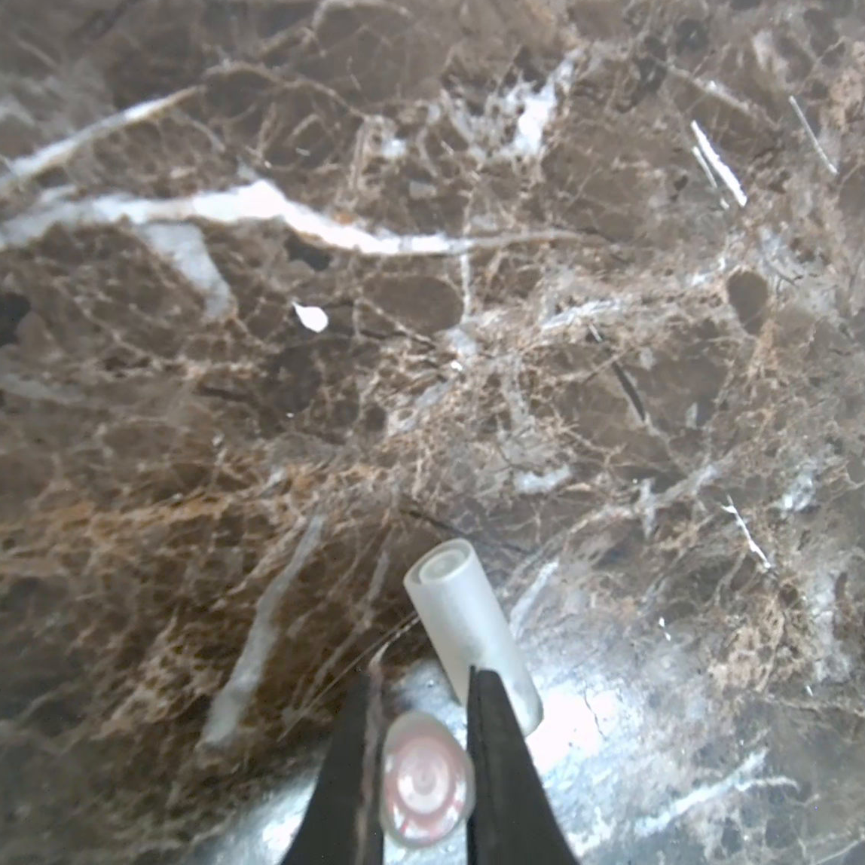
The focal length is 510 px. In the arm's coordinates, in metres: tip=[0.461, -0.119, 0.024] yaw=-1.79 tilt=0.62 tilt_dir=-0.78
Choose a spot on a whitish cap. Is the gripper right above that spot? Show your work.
Whitish cap: pixel (470, 634)
Going straight down, the gripper lands at: (406, 675)
Gap right in the picture ≈ 0.009 m
Gap up in the picture ≈ 0.011 m
Picture right, in the arm's axes = (cos(yaw), sin(yaw)) = (cos(-1.79), sin(-1.79)) = (-0.217, -0.976)
Picture up, in the arm's axes = (-sin(yaw), cos(yaw)) = (0.976, -0.217)
Move = gap right * picture right + gap up * picture up = 0.009 * (-0.217, -0.976) + 0.011 * (0.976, -0.217) = (0.009, -0.011) m
Target = tip + move = (0.461, -0.119) + (0.009, -0.011) = (0.470, -0.130) m
Length of the move = sqrt(0.009^2 + (-0.011)^2) = 0.014 m
Lined up (within 0.02 m)? 0.014 < 0.02, so yes
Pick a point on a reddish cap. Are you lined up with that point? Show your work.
Reddish cap: pixel (424, 779)
Going straight down, the gripper lands at: (406, 675)
Gap right in the picture ≈ -0.010 m, after correcting for the viewing angle (in raw pixels, the point is right of the landing spot)
Gap up in the picture ≈ 0.003 m
Picture right, in the arm's axes = (cos(yaw), sin(yaw)) = (cos(-1.79), sin(-1.79)) = (-0.217, -0.976)
Picture up, in the arm's axes = (-sin(yaw), cos(yaw)) = (0.976, -0.217)
Move = gap right * picture right + gap up * picture up = -0.010 * (-0.217, -0.976) + 0.003 * (0.976, -0.217) = (0.005, 0.009) m
Target = tip + move = (0.461, -0.119) + (0.005, 0.009) = (0.466, -0.110) m
Length of the move = sqrt(0.005^2 + 0.009^2) = 0.010 m
Lined up (within 0.02 m)? 0.010 < 0.02, so yes
